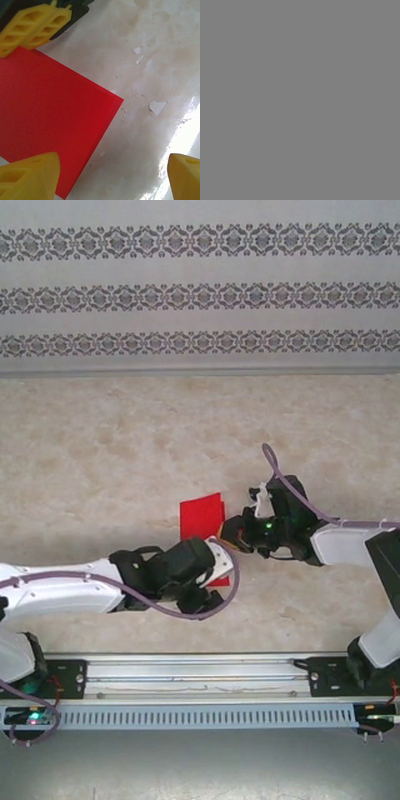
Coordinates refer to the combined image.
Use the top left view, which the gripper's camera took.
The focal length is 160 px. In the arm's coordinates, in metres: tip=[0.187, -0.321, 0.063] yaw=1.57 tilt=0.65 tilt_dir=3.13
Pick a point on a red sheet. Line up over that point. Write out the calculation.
Red sheet: pixel (44, 112)
Spot straight below the gripper: (112, 151)
Gap right in the image ≈ -0.049 m
Gap up in the image ≈ 0.030 m
Image right, in the arm's axes = (cos(yaw), sin(yaw)) = (cos(1.57), sin(1.57)) = (0.001, 1.000)
Image up, in the arm's axes = (-sin(yaw), cos(yaw)) = (-1.000, 0.001)
Move = gap right × image right + gap up × image up = -0.049 × (0.001, 1.000) + 0.030 × (-1.000, 0.001) = (-0.030, -0.049) m
New position = tip + move = (0.187, -0.321) + (-0.030, -0.049) = (0.157, -0.370) m
Length of the move = √((-0.030)² + (-0.049)²) = 0.057 m
Lined up already (within 0.02 m)? 0.057 ≥ 0.02, so no
